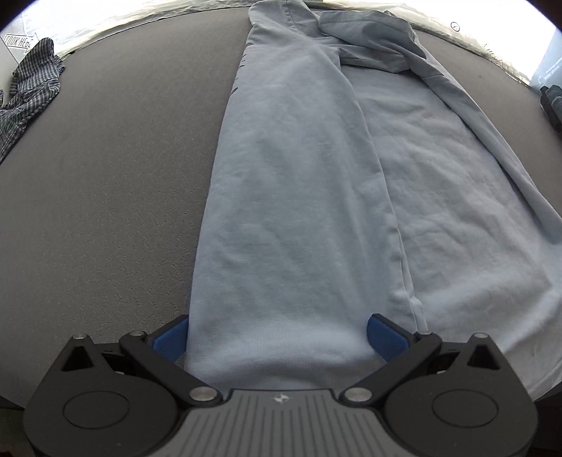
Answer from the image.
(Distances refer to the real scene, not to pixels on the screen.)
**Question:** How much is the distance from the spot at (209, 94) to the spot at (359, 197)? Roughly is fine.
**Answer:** Around 19 centimetres

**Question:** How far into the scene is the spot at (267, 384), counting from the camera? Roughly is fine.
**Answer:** Around 13 centimetres

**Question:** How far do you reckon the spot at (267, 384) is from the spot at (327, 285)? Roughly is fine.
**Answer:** Around 7 centimetres

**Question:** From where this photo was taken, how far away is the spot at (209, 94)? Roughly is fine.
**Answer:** Around 23 centimetres

